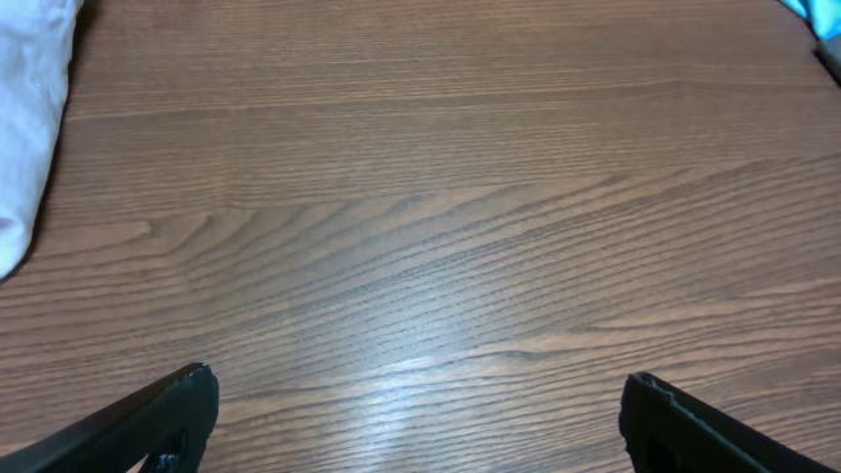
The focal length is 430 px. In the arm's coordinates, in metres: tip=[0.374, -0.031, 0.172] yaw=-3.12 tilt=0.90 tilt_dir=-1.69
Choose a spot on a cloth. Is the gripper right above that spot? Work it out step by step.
Cloth: pixel (36, 65)
Going straight down, the gripper lands at: (365, 417)
Gap right in the picture ≈ -0.224 m
Gap up in the picture ≈ 0.200 m
Picture right, in the arm's axes = (cos(yaw), sin(yaw)) = (cos(-3.12), sin(-3.12)) = (-1.000, -0.022)
Picture up, in the arm's axes = (-sin(yaw), cos(yaw)) = (0.022, -1.000)
Move = gap right × picture right + gap up × picture up = -0.224 × (-1.000, -0.022) + 0.200 × (0.022, -1.000) = (0.228, -0.195) m
Target = tip + move = (0.374, -0.031) + (0.228, -0.195) = (0.602, -0.226) m
Distance to move = √(0.228² + (-0.195)²) = 0.300 m
Lined up (within 0.02 m)? 0.300 ≥ 0.02, so no
